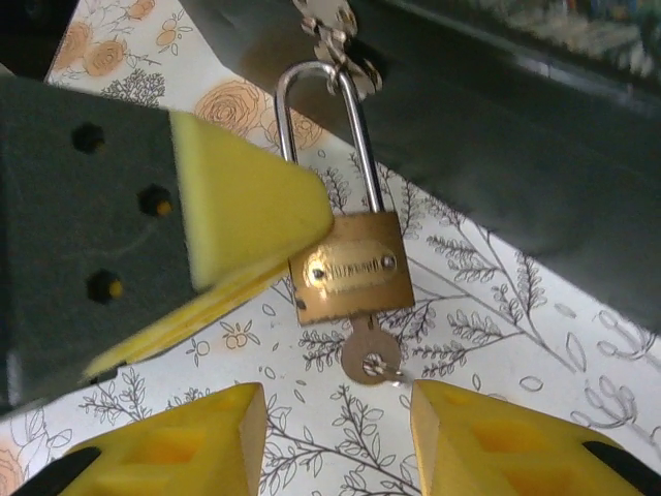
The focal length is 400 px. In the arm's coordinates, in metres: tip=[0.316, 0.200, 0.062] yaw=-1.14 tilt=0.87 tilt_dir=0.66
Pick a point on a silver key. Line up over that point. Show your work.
Silver key: pixel (371, 357)
Spot straight below the gripper: (373, 406)
Gap right in the image ≈ 0.007 m
Gap up in the image ≈ 0.011 m
Image right, in the arm's axes = (cos(yaw), sin(yaw)) = (cos(-1.14), sin(-1.14)) = (0.418, -0.909)
Image up, in the arm's axes = (-sin(yaw), cos(yaw)) = (0.909, 0.418)
Move = gap right · image right + gap up · image up = 0.007 · (0.418, -0.909) + 0.011 · (0.909, 0.418) = (0.013, -0.002) m
Goal = tip + move = (0.316, 0.200) + (0.013, -0.002) = (0.329, 0.198) m
Distance to move = √(0.013² + (-0.002)²) = 0.013 m
Lined up before the move (within 0.02 m)? 0.013 < 0.02, so yes
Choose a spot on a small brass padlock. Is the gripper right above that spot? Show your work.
Small brass padlock: pixel (351, 269)
Spot straight below the gripper: (373, 406)
Gap right in the image ≈ 0.006 m (as if seen from straight overhead; perspective puts the point's pixel left of the landing spot)
Gap up in the image ≈ 0.029 m
Image right, in the arm's axes = (cos(yaw), sin(yaw)) = (cos(-1.14), sin(-1.14)) = (0.418, -0.909)
Image up, in the arm's axes = (-sin(yaw), cos(yaw)) = (0.909, 0.418)
Move = gap right · image right + gap up · image up = 0.006 · (0.418, -0.909) + 0.029 · (0.909, 0.418) = (0.029, 0.007) m
Goal = tip + move = (0.316, 0.200) + (0.029, 0.007) = (0.345, 0.207) m
Distance to move = √(0.029² + 0.007²) = 0.030 m
Lined up (within 0.02 m)? 0.030 ≥ 0.02, so no
